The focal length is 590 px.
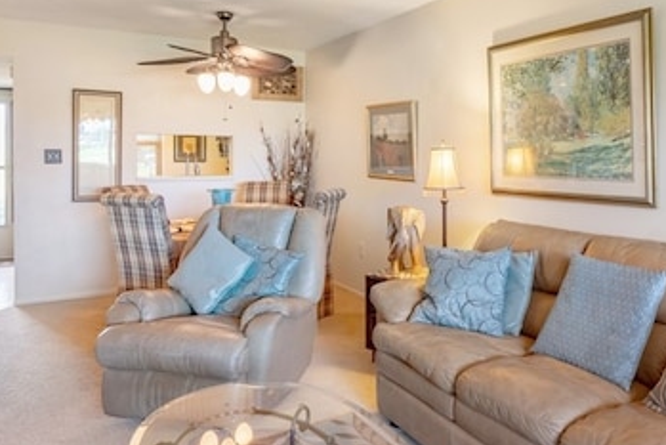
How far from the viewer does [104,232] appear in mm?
5918

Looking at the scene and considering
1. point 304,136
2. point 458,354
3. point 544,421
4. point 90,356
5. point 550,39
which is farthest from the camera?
point 304,136

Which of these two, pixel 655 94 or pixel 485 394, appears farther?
pixel 655 94

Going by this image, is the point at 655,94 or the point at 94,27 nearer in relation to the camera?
the point at 655,94

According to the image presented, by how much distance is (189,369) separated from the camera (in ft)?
9.52

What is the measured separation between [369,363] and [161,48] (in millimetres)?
3780

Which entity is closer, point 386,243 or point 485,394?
point 485,394

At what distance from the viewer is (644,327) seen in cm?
216

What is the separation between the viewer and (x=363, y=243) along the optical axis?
5.47 metres

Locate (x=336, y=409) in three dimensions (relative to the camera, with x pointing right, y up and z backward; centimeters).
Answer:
(2, -71, -228)

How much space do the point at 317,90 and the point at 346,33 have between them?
32.5 inches

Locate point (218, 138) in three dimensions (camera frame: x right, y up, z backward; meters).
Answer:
(-1.14, 0.87, -6.28)

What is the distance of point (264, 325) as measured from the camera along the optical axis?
2943 millimetres

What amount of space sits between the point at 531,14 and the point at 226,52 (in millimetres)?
2296

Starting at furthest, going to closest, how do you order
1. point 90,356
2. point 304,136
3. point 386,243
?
point 304,136, point 386,243, point 90,356

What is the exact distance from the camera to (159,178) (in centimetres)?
606

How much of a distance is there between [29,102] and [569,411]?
526 centimetres

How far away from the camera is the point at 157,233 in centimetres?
446

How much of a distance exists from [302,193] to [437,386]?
3.57m

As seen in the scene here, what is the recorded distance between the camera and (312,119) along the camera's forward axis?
6397mm

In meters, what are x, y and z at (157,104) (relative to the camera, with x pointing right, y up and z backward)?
(-1.65, 1.14, -5.97)

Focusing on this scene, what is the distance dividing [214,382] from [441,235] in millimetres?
2078

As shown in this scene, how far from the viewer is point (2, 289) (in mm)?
6452
